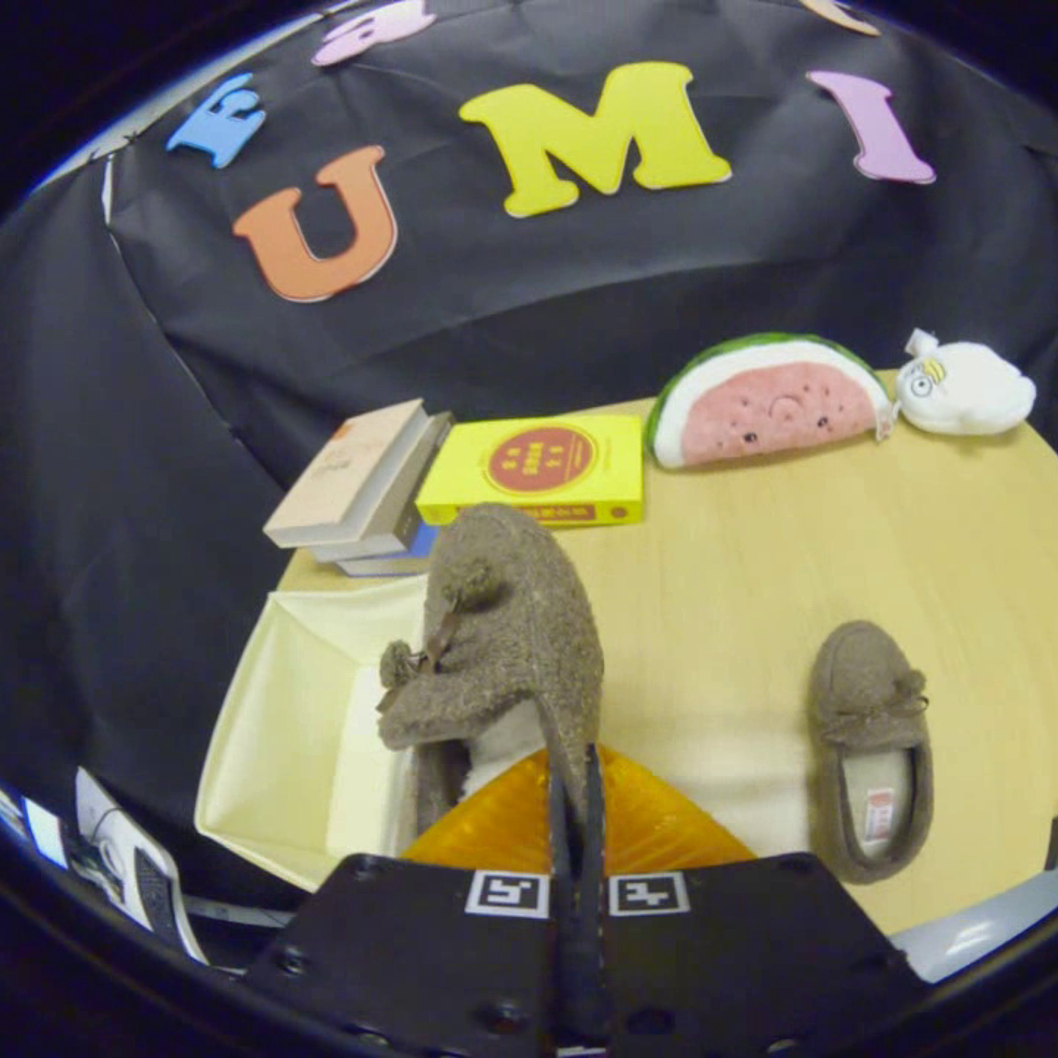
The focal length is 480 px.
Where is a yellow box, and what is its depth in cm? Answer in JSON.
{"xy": [559, 468], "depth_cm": 54.8}
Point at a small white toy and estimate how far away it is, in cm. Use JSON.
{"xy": [964, 391], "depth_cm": 42.3}
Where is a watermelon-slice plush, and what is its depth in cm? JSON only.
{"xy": [775, 394], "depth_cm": 48.8}
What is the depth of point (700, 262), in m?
0.636
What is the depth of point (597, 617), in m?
0.446
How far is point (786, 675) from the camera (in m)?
0.354
